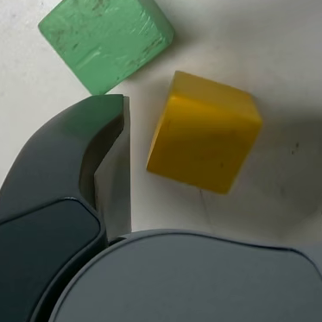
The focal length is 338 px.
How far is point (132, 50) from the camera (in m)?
0.142
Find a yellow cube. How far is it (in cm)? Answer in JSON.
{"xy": [203, 144], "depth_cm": 14.2}
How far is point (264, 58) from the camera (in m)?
0.163
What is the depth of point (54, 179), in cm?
8.0
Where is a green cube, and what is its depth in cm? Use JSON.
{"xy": [105, 25], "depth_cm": 14.0}
